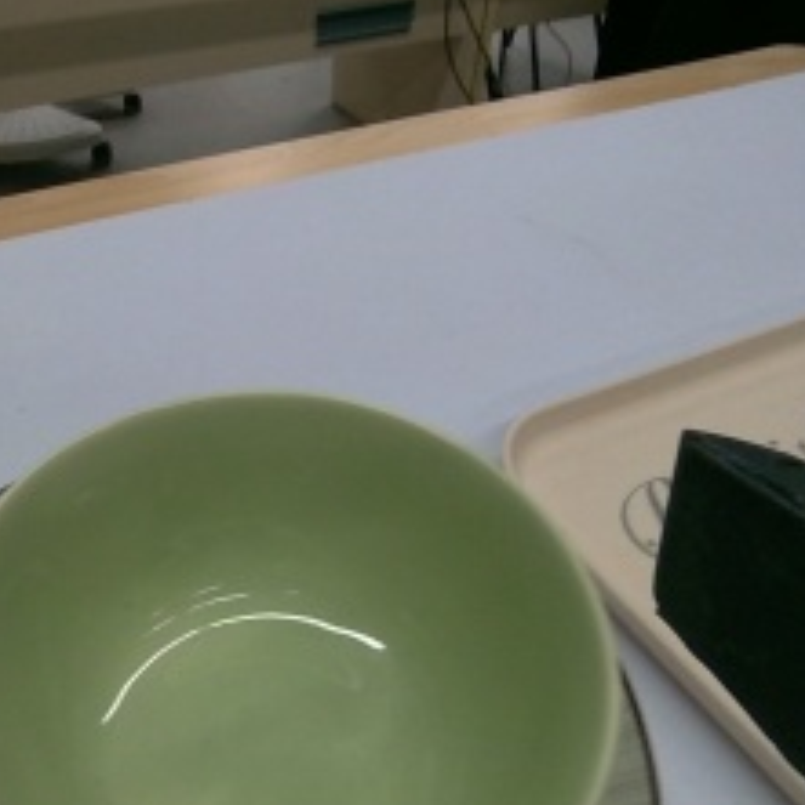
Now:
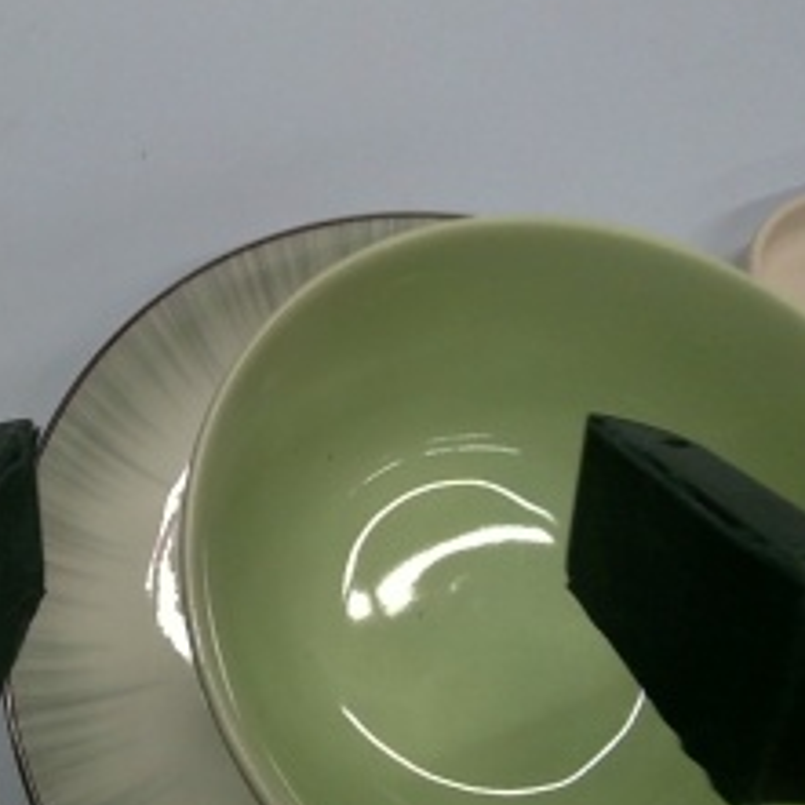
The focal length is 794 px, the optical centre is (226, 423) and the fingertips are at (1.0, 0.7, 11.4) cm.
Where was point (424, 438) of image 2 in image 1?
[208, 586]
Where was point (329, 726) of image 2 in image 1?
out of view
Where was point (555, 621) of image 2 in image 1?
[332, 739]
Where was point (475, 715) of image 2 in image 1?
out of view
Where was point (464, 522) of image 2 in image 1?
[247, 654]
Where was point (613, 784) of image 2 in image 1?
out of view
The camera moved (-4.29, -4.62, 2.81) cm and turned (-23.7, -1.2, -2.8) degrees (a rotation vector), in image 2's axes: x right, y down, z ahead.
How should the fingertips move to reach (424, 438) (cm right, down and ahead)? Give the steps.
Match in image 1: (208, 586)
Lens distortion: small
Corrected for the turn = (208, 586) rotated by (23.7, 1.2, 2.8) degrees = (225, 252)
Parallax in x = 225 − 424 = -199 px
Pixels from centre = 225 − 226 = -1 px
Depth = (focal length × move right − pixels from centre × move ahead) ÷ parallax = (794 × (-4.29) − (-1) × 2.81) ÷ (-199) = (-3406.26 − (-2.81)) ÷ (-199) = -3403.45 ÷ (-199) = 17.1 cm
Right of the camera = (x − centre x) × depth ÷ focal length = (424 − 226) × 17.1 ÷ 794 = 4.3 cm
Down from the camera = (y − centre y) × depth ÷ focal length = (438 − 423) × 17.1 ÷ 794 = 0.3 cm
Offset = (right, down, depth) − fingertips = (4.3, 0.3, 17.1) − (1.0, 0.7, 11.4) = (3.3, -0.4, 5.7) cm
If I closed now, would that point be between the fingertips? no
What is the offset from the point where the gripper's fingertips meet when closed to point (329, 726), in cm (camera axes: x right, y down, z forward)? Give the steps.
Match in image 1: out of view, so can't triangulate
Estimated depth ≈ 15.4 cm
Right of the camera = (x − centre x) × depth ÷ focal length = (329 − 226) × 15.4 ÷ 794 = 2.0 cm
Down from the camera = (y − centre y) × depth ÷ focal length = (726 − 423) × 15.4 ÷ 794 = 5.9 cm
Offset = (right, down, depth) − fingertips = (2.0, 5.9, 15.4) − (1.0, 0.7, 11.4) = (1.0, 5.2, 4.0) cm
If I closed now, would that point be between the fingertips? no
